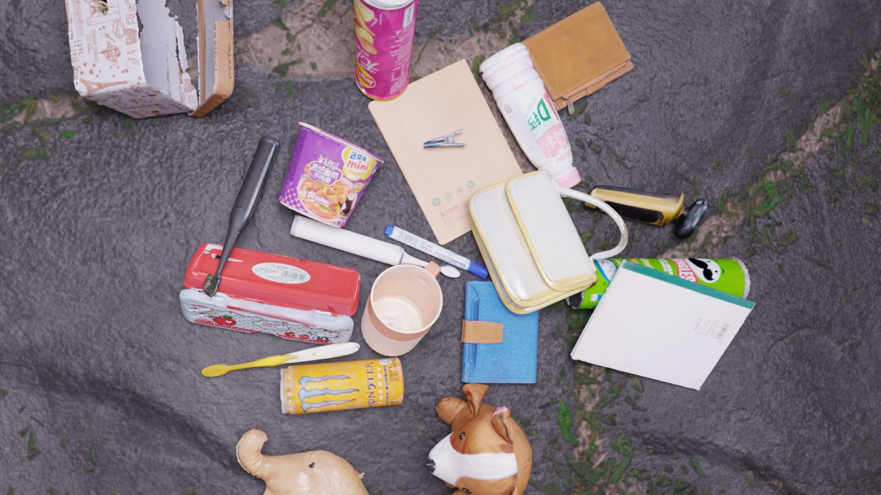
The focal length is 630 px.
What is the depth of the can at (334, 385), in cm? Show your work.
Edge pixels: (279, 390), (403, 380)
Physical size across the view ≈ 15.1 cm
Size in pixels = √((403 - 279)² + (390 - 380)²) = 124 px
Distance from the camera = focal length × physical size / size in pixels = 630 × 15.1 / 124 = 76.7 cm
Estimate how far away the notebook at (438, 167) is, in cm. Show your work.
Edge pixels: (401, 93), (469, 230)
Physical size across the view ≈ 20.2 cm
Size in pixels = √((469 - 401)² + (230 - 93)²) = 153 px
Distance from the camera = focal length × physical size / size in pixels = 630 × 20.2 / 153 = 83.2 cm
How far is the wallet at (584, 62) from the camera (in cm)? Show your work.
Edge pixels: (540, 77), (619, 35)
Physical size across the view ≈ 12.1 cm
Size in pixels = √((619 - 540)² + (77 - 35)²) = 89 px
Distance from the camera = focal length × physical size / size in pixels = 630 × 12.1 / 89 = 85.7 cm
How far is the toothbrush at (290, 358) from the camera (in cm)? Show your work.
Edge pixels: (200, 372), (360, 346)
Physical size across the view ≈ 19.6 cm
Size in pixels = √((360 - 200)² + (372 - 346)²) = 162 px
Distance from the camera = focal length × physical size / size in pixels = 630 × 19.6 / 162 = 76.2 cm
